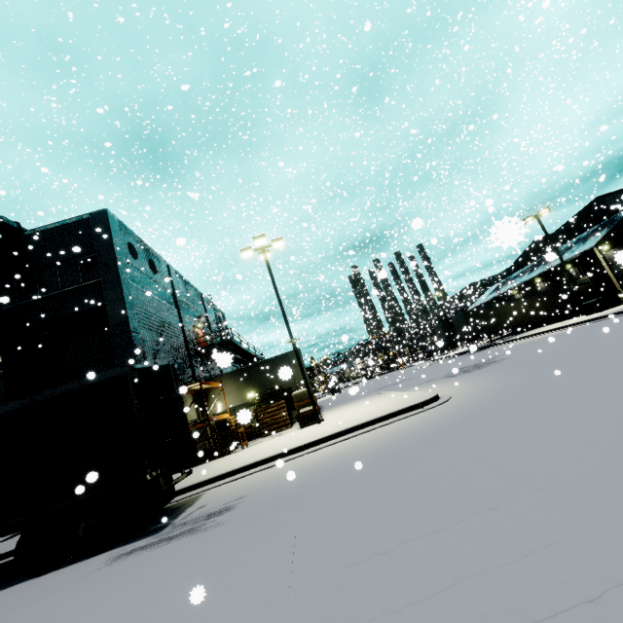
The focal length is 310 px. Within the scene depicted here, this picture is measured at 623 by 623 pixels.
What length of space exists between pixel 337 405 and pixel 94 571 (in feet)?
60.4

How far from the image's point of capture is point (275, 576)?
3.56 meters

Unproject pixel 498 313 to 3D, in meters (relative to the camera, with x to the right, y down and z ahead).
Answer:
(20.72, 0.27, 34.44)

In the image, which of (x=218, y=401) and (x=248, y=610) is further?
(x=218, y=401)

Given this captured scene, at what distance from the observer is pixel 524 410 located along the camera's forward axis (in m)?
6.64

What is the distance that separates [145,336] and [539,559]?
19253 mm

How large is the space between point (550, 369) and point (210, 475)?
11.9 m

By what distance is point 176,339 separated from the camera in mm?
22562

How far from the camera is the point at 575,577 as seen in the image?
220cm

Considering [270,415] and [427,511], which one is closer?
[427,511]

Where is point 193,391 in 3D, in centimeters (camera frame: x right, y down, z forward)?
(-829, 563, 2184)

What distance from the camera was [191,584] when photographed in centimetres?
406

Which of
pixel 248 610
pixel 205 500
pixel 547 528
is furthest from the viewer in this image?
pixel 205 500

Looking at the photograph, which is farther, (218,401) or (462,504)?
(218,401)

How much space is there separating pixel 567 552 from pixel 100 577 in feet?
23.2

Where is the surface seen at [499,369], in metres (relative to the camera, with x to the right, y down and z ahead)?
(8.63, 2.65, 14.27)

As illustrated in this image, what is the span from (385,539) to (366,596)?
884 mm

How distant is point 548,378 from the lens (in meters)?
8.95

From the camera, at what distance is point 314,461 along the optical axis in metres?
8.62

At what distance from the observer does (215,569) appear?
13.9 feet

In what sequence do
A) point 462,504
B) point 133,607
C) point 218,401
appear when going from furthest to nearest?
point 218,401
point 133,607
point 462,504

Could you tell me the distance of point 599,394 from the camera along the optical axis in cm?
598

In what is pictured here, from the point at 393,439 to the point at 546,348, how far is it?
42.7ft
